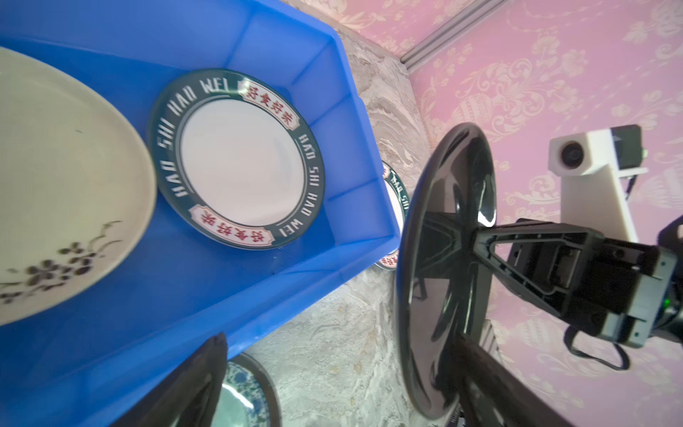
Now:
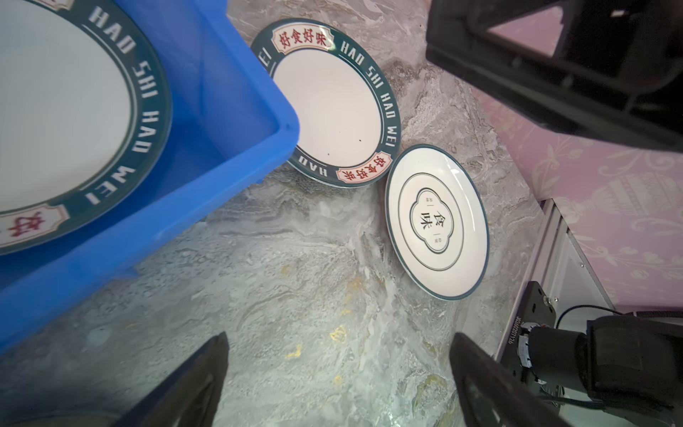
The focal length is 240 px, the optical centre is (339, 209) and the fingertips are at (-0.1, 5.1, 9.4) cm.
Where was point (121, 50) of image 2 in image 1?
[307, 157]
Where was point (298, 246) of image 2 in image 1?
[348, 296]
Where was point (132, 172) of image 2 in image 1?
[301, 224]
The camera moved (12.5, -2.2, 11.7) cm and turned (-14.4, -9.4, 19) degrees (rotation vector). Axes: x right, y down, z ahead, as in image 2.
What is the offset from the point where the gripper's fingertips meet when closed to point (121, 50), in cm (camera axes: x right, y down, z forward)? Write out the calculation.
In image 1: (307, 157)
Lens distortion: small
With the camera's turn undone = (307, 157) rotated by (14.4, 9.4, -19) degrees = (318, 99)
Shift in x = 318 - 121 = 197 px
Pixels from centre = 318 - 339 = -21 px
Depth = (focal length × move right - pixels from centre × move ahead) / shift = (240 × 12.5 - (-21) × 11.7) / 197 = (3000 - (-245.7)) / 197 = 3245.7 / 197 = 16.5 cm
Right of the camera ≈ -15.0 cm
Down from the camera ≈ -10.2 cm
From the fingertips = (right, down, depth) - fingertips = (-15.0, -10.2, 16.5) - (-0.1, 5.1, 9.4) = (-14.9, -15.3, 7.1) cm
Between the fingers? no
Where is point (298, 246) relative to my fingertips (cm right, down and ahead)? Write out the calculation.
In image 1: (348, 296)
Lens distortion: small
With the camera's turn undone = (348, 296) rotated by (14.4, 9.4, -19) degrees = (404, 221)
Shift in x = 404 - 298 = 106 px
Pixels from centre = 404 - 339 = 65 px
Depth = (focal length × move right - pixels from centre × move ahead) / shift = (240 × 12.5 - 65 × 11.7) / 106 = (3000 - 760.5) / 106 = 2239.5 / 106 = 21.1 cm
Right of the camera ≈ -3.6 cm
Down from the camera ≈ 3.0 cm
From the fingertips = (right, down, depth) - fingertips = (-3.6, 3.0, 21.1) - (-0.1, 5.1, 9.4) = (-3.5, -2.1, 11.7) cm
Between the fingers? no
